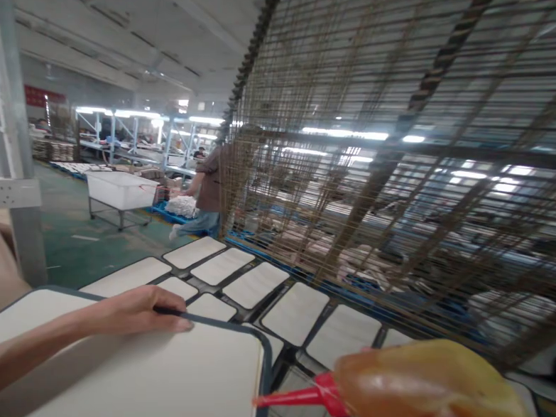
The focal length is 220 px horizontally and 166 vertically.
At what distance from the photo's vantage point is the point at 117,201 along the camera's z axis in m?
1.987

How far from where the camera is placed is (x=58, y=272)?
118.8 cm

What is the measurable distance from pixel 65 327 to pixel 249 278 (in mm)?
793

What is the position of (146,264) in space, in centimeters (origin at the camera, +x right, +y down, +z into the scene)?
(-53.3, 30.5, 80.1)

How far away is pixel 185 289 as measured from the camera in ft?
2.356

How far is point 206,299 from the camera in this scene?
72.1 cm

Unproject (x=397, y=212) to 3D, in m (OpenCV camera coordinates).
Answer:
(1.522, 0.089, 3.574)

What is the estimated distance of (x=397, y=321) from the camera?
34.11 inches

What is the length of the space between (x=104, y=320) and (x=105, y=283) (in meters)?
0.688

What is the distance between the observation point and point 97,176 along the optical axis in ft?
6.405

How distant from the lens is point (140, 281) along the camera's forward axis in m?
0.702

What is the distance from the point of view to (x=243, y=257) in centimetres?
103.6

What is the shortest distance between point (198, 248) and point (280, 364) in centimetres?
62.9

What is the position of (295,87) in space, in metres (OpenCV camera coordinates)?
(0.043, -0.520, 0.782)

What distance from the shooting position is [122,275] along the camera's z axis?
2.339 feet
